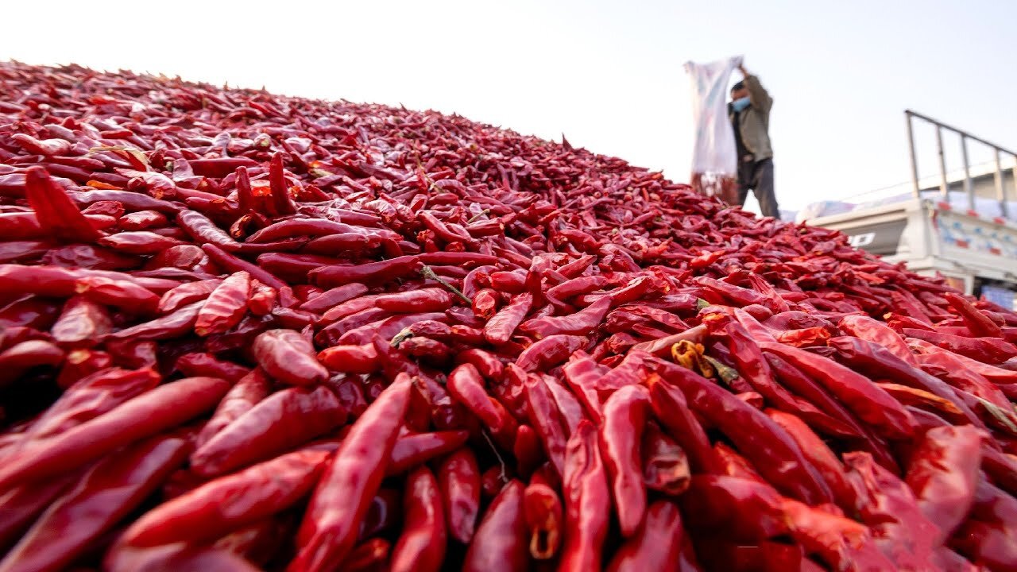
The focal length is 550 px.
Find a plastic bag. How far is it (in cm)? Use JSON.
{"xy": [713, 129], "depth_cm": 419.3}
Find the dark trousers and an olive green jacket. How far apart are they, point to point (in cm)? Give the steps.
Dark trousers: at (759, 185), depth ≈ 418.3 cm
Olive green jacket: at (755, 120), depth ≈ 413.4 cm
Difference across the image ≈ 48.3 cm
Depth difference = 418.3 − 413.4 = 4.9 cm
Straight-line distance = √(difference across the image² + depth difference²) = √(48.3² + 4.9²) = 48.5 cm
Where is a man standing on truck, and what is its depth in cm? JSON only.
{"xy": [754, 141], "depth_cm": 413.1}
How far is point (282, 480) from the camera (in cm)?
111.0
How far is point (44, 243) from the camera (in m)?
1.386
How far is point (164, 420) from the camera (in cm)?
114.3
